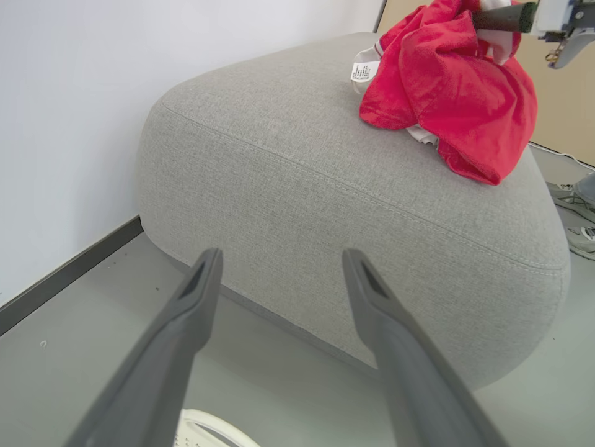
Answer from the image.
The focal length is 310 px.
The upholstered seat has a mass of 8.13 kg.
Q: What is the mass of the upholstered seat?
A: 8.13 kg
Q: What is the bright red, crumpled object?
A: It is a piece of fabric that appears to be a garment.
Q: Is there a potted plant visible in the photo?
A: No
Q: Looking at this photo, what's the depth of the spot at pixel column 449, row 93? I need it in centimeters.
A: 28.3 cm
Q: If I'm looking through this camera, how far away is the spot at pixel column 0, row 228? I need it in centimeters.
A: 35.5 cm
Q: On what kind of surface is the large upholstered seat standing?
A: A smooth grey floor
